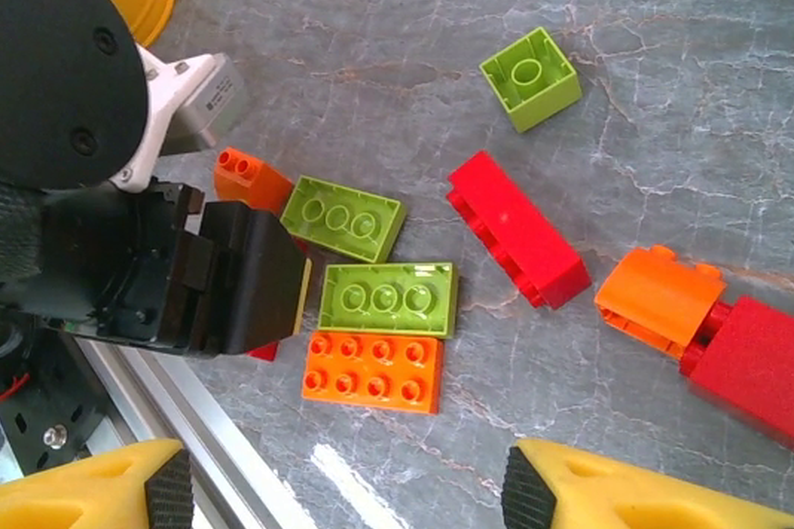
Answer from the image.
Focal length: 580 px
With zero at the image's left edge, would a horizontal ruler reading at the metal rail at pixel <235, 476> exceed one at the long red brick at pixel <518, 228>?

No.

Moving a pointer rightward across the image, is the long red brick at pixel <518, 228> reached after the metal rail at pixel <235, 476>?

Yes.

Tapping the small green cube at pixel <531, 78> on its left edge sends it which way, away from the centre or toward the centre of the image?

Away from the centre.

